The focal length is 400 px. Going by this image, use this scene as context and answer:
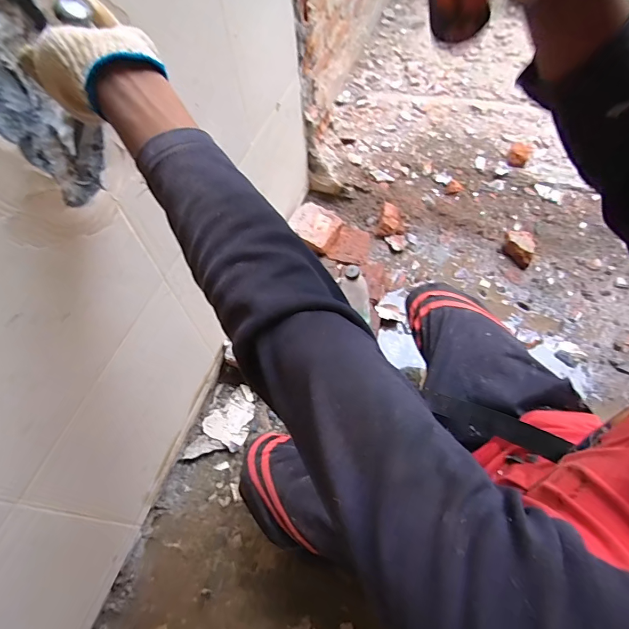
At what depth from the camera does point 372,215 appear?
1.138m

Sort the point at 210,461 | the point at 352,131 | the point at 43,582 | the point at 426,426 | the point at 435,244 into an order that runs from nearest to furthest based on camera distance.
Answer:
the point at 426,426 → the point at 43,582 → the point at 210,461 → the point at 435,244 → the point at 352,131

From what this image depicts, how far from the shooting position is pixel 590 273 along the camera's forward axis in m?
0.989

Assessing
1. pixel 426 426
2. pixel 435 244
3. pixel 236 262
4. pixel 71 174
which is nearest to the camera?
pixel 426 426

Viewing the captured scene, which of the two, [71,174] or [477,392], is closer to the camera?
[71,174]

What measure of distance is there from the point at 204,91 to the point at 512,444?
2.098 feet

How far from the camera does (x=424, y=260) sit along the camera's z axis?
105.9 centimetres

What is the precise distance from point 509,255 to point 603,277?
0.215 metres

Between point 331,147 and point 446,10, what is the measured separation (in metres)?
0.921

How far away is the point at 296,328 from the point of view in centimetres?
25.0

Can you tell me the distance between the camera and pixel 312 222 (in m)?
1.016

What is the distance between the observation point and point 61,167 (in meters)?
0.423

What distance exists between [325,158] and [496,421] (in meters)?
0.832

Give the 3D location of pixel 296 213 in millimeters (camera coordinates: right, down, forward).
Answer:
(-45, -257, 1029)

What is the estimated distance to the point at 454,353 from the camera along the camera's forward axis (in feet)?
2.124

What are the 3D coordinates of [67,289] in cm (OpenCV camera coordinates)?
(-27.3, -2.8, 44.8)

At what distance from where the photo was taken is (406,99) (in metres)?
1.372

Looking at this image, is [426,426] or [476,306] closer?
[426,426]

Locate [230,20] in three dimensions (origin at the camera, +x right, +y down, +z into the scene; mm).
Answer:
(-128, -447, 614)

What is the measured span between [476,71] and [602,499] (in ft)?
5.330

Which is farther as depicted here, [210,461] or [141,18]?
[210,461]

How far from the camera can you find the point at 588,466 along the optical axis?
0.236 metres

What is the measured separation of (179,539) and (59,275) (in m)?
0.567
